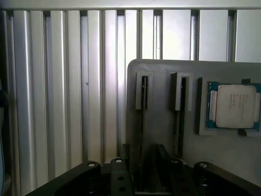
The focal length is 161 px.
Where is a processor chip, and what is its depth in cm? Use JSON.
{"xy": [232, 105], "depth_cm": 15.4}
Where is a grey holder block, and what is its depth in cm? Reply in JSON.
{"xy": [163, 106], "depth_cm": 16.9}
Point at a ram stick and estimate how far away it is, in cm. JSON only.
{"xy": [142, 121], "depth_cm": 16.8}
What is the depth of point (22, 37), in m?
0.173
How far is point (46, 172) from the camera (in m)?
0.182
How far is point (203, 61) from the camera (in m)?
0.167
